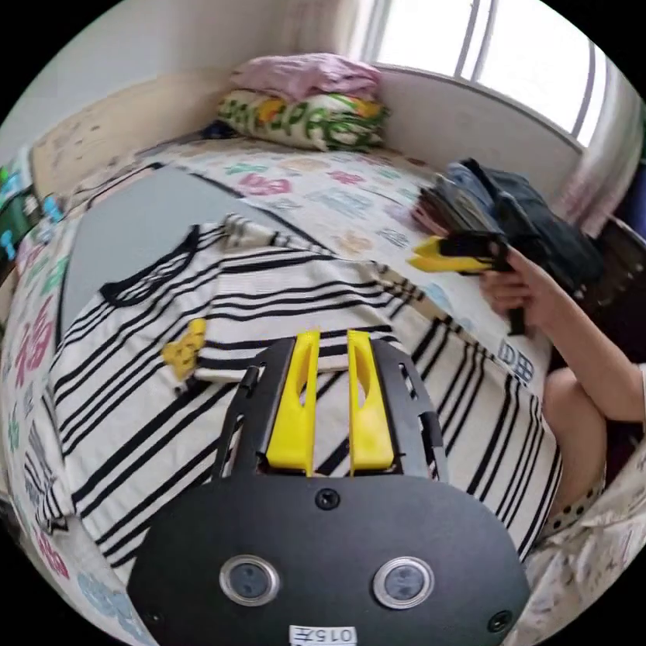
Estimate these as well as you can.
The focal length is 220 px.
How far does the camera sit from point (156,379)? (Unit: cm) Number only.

24.0

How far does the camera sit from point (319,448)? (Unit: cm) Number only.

21.8

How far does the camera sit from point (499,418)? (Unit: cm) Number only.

24.7

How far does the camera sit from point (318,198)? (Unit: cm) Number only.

58.1

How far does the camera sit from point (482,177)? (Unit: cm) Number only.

40.3

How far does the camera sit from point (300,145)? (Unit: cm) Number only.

96.6

